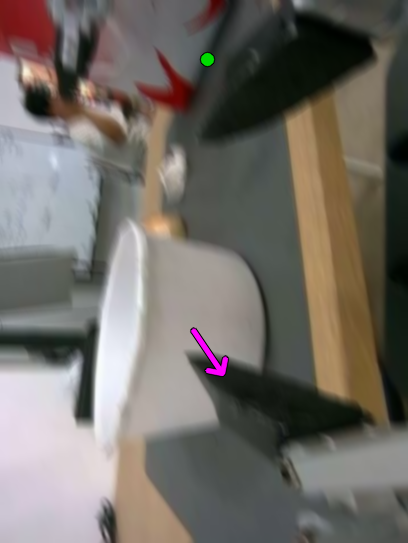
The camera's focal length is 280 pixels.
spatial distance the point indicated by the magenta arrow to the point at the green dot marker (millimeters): 576
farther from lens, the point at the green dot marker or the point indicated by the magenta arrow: point at the green dot marker
